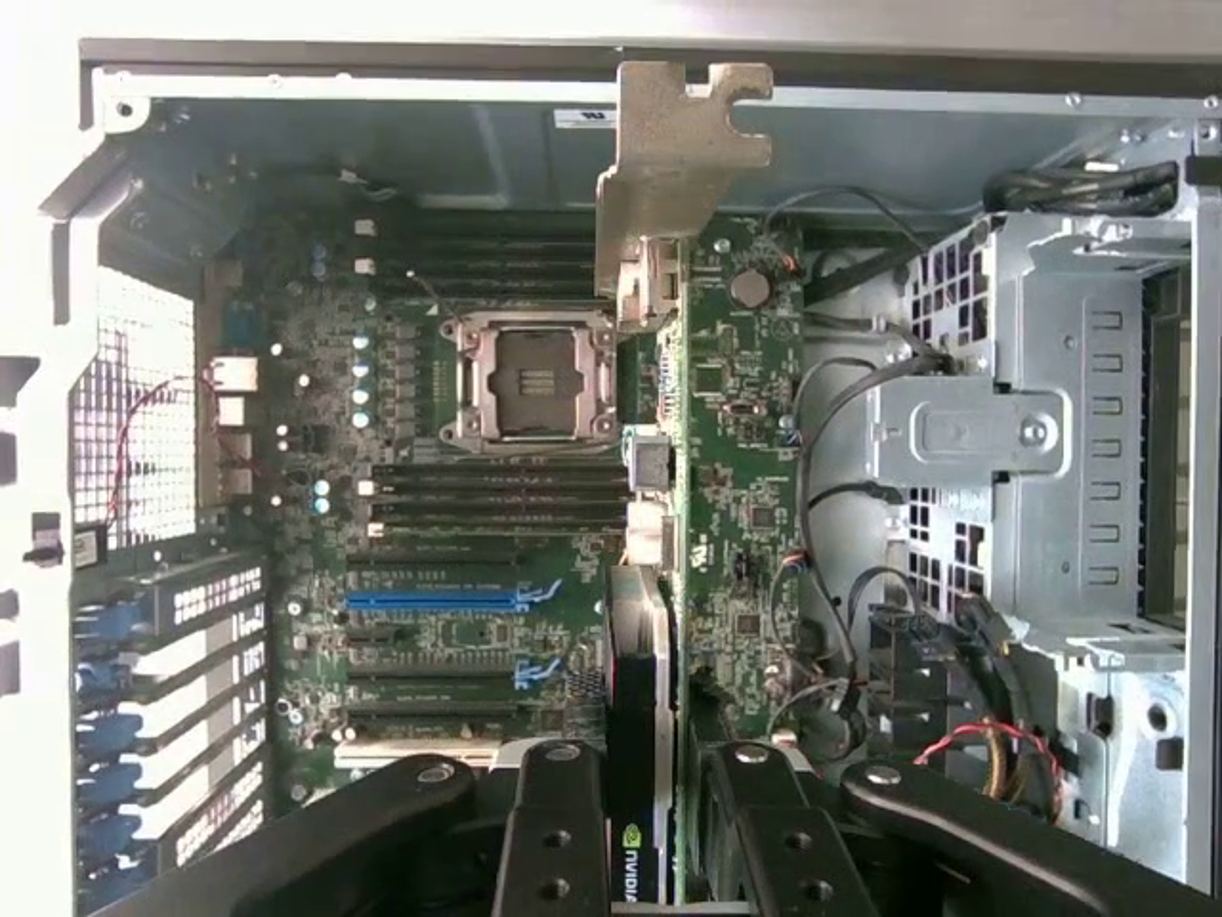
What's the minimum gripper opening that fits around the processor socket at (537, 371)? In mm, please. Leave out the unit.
83

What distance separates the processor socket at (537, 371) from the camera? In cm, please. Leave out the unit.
40.0

